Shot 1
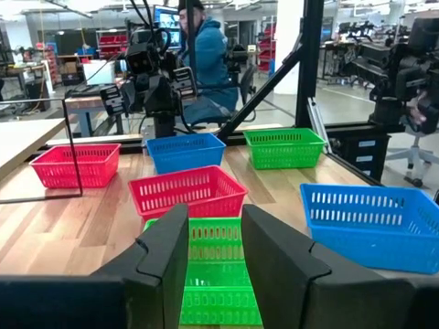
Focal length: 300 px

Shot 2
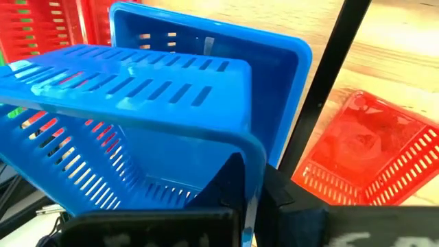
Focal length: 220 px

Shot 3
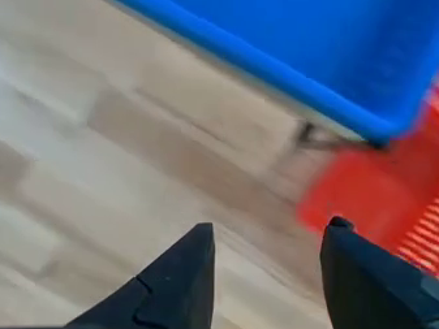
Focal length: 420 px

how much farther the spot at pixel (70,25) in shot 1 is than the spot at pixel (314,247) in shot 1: 328 cm.
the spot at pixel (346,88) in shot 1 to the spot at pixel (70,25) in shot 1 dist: 354 cm.
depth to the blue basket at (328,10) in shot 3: 18 cm.
